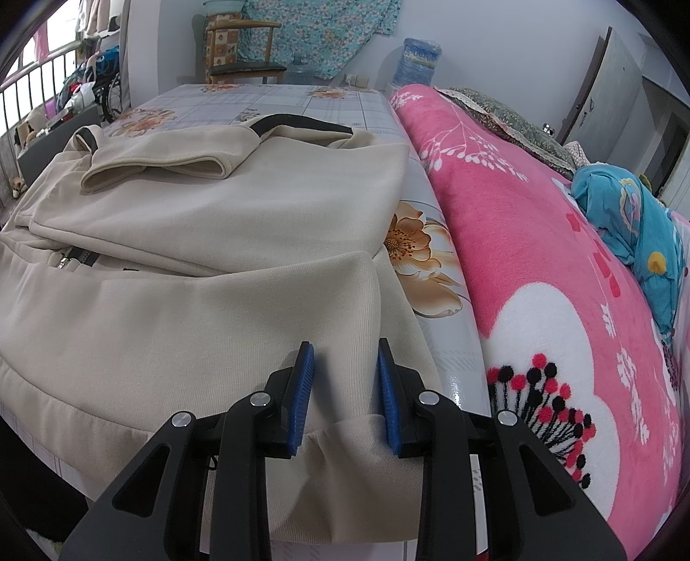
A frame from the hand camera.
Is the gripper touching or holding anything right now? Its open fingers are at the near part of the beige garment and appear to be touching the fabric, but they aren't clamped shut on it.
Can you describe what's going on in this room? A beige garment is spread over a table with a flower-patterned cover, with a black gripper reaching in from the front. To the right is a bright pink floral bedspread with a bundled turquoise cloth on it. In the background there are a wooden chair, a large water bottle, a floral curtain and a grey door.
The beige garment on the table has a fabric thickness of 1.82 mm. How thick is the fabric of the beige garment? 1.82 mm
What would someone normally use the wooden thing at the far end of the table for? It is a chair, normally used for sitting on.
The bed @ (x=345, y=101) or the pink blanket @ (x=538, y=259): which one is farther away from the camera? bed
